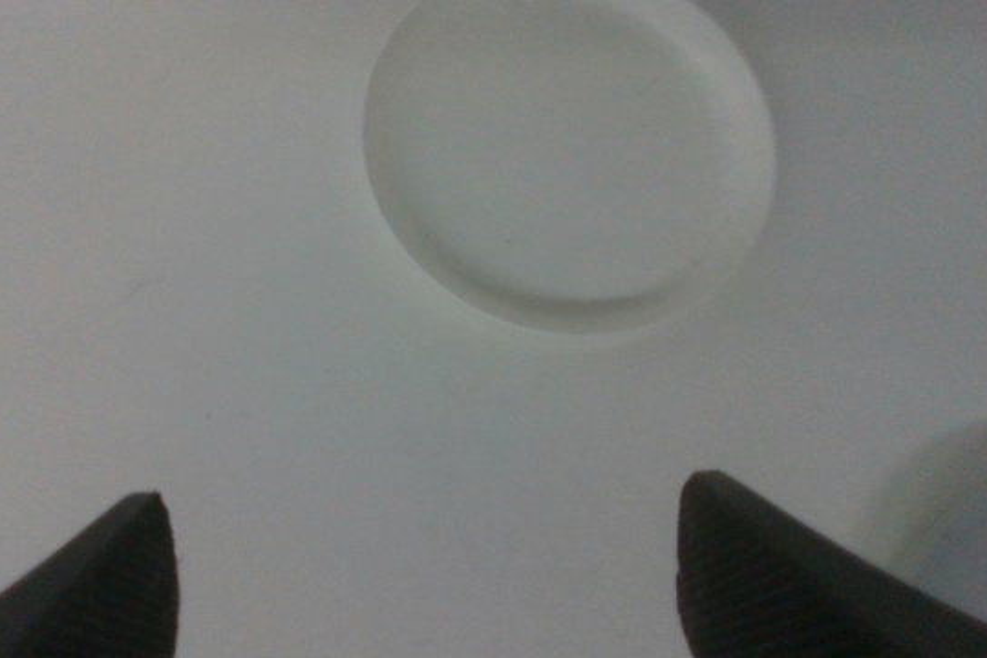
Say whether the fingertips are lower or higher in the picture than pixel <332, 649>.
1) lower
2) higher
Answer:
2
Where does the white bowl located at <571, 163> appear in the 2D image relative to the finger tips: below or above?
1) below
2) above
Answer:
2
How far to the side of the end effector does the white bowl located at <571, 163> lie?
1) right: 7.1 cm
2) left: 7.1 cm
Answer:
1
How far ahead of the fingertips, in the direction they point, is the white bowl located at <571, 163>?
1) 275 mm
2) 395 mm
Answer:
1
